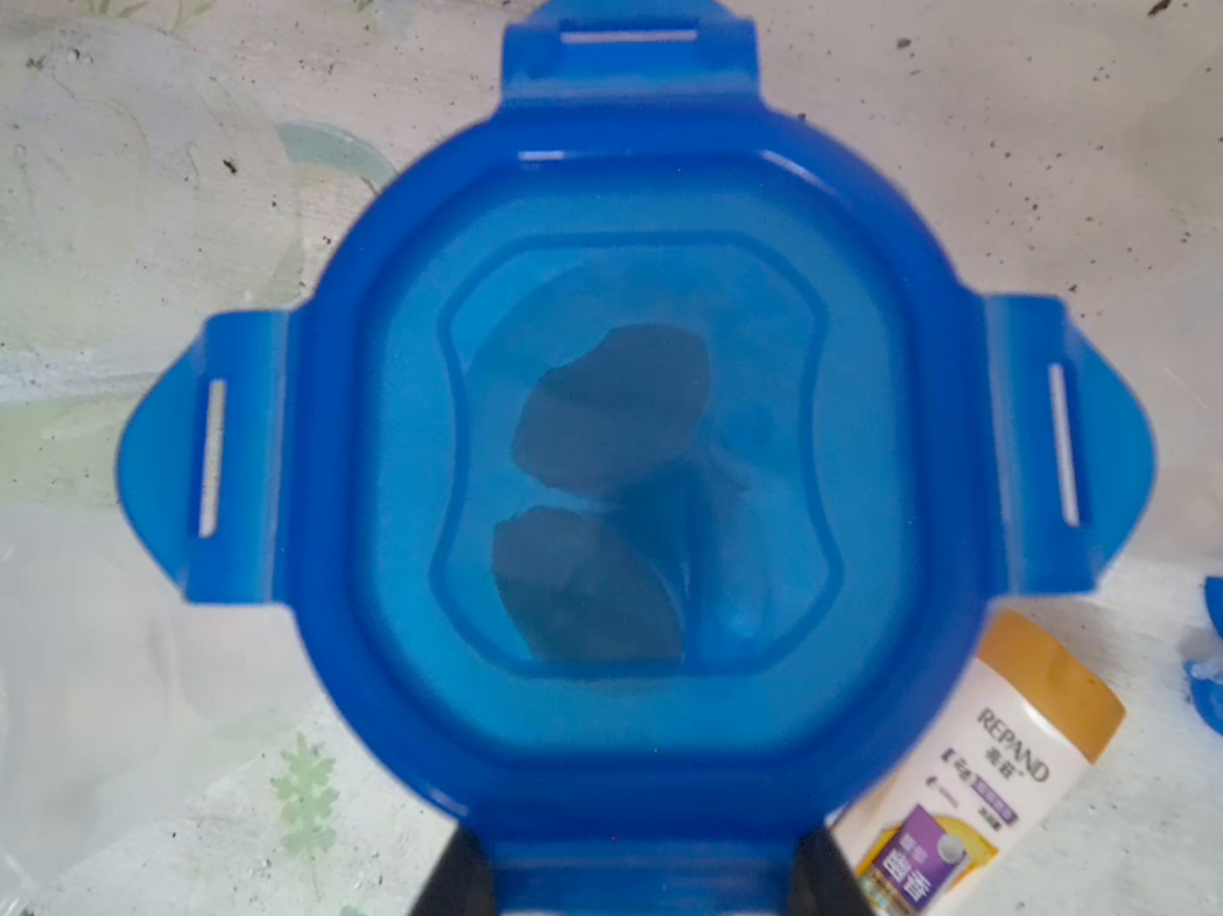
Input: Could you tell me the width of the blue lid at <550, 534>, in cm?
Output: ~8.6 centimetres
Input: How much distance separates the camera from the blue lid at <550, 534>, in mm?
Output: ~92 millimetres
